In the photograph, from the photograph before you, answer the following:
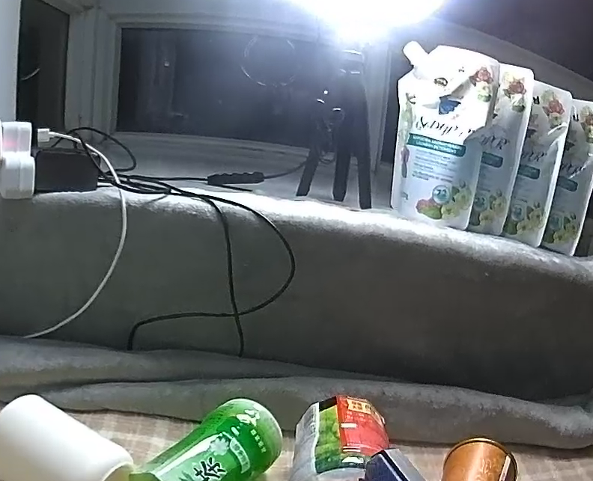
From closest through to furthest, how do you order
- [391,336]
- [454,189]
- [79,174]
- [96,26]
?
[79,174] → [391,336] → [454,189] → [96,26]

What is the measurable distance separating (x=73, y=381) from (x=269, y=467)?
0.20 metres

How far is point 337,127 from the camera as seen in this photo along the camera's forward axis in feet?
1.56

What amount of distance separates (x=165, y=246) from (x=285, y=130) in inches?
33.27

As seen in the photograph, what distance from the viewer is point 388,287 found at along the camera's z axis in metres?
0.44

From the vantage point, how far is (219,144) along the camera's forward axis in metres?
1.15

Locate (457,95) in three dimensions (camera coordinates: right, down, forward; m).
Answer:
(0.204, -0.179, 0.523)

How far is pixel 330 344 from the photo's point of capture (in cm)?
44.4

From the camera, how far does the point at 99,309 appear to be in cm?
40.9

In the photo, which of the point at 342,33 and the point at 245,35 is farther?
the point at 245,35

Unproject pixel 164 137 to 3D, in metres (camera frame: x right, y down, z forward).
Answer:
(-0.326, -0.272, 1.133)

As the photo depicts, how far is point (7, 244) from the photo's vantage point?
1.250ft

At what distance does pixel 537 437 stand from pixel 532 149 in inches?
13.81

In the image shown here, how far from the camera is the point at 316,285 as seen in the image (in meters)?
0.43

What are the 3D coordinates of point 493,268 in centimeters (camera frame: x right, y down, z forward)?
(20.5, 2.1, 44.5)

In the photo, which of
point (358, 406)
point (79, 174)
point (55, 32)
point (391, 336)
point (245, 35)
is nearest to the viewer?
point (358, 406)

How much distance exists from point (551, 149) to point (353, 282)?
35.6 cm

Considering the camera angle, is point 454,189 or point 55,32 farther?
point 55,32

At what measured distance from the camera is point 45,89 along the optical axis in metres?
0.93

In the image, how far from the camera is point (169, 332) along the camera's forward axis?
42.3cm

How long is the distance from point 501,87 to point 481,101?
0.06 metres

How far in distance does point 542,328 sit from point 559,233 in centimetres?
18.3

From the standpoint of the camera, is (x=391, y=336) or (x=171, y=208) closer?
(x=171, y=208)
